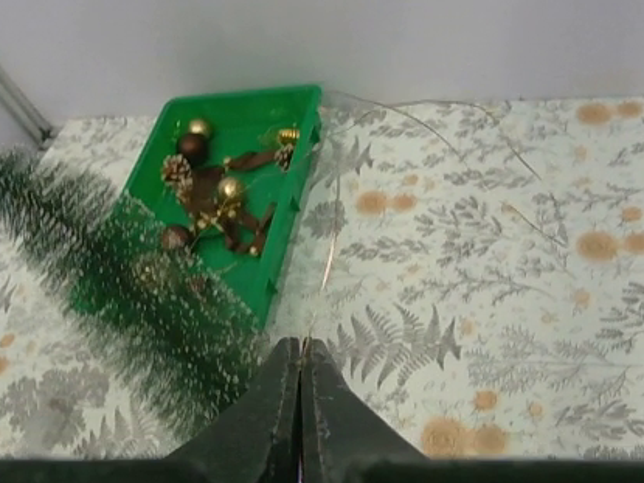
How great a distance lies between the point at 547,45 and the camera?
0.735m

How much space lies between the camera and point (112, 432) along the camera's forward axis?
2.157 ft

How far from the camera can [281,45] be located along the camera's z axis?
83.1 centimetres

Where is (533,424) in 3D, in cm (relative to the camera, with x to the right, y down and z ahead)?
(19.2, 16.7, 54.8)

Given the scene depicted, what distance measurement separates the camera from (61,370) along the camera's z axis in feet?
2.399

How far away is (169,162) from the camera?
0.852 meters

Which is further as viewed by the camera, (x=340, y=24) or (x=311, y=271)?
(x=340, y=24)

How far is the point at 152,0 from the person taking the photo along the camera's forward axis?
2.687 feet

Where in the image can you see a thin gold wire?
(334, 227)

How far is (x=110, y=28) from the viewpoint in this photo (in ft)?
2.882

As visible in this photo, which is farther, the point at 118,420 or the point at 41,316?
the point at 41,316

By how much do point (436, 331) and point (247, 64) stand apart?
1.561 ft

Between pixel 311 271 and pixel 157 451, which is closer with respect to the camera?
pixel 157 451

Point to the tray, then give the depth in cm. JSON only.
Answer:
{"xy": [270, 260], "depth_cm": 67.4}

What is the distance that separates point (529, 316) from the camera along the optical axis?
0.615m

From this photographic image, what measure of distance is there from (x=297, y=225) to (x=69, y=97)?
0.521 meters

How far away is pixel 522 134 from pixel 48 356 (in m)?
0.657

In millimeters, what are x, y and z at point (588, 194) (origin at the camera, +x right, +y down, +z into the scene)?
(298, -51, 688)

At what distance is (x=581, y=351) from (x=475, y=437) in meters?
0.131
